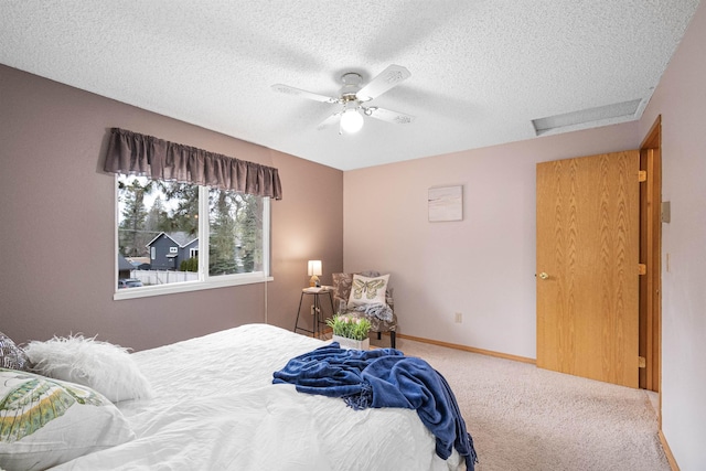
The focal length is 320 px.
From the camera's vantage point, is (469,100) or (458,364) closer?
(469,100)

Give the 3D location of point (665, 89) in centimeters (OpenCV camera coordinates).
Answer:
(209, -97, 214)

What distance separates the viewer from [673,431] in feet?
6.31

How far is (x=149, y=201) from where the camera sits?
2961 millimetres

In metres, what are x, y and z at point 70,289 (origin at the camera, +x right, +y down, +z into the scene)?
(-2.09, 0.40, 2.37)

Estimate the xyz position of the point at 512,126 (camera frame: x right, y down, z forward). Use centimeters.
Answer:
(158, -108, 318)

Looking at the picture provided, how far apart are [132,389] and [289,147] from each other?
301 cm

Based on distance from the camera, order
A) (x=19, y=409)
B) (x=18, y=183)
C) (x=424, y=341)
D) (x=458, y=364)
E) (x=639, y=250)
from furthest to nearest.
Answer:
(x=424, y=341)
(x=458, y=364)
(x=639, y=250)
(x=18, y=183)
(x=19, y=409)

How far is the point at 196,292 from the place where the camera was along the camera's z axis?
3.17 metres

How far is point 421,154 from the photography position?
4.21m

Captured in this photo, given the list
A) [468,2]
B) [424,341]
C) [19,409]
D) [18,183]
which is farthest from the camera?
[424,341]

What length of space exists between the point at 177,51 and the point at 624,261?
396 cm

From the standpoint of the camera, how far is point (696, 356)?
1579 millimetres

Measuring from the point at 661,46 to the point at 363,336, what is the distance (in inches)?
114

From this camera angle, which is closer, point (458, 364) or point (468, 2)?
point (468, 2)

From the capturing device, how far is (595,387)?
9.57ft

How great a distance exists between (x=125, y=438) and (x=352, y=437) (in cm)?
76

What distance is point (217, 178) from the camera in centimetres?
328

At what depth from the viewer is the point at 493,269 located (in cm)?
378

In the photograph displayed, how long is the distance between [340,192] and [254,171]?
1.64m

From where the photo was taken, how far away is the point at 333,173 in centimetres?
487

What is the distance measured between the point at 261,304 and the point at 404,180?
8.18 feet

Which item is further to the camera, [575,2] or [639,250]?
[639,250]
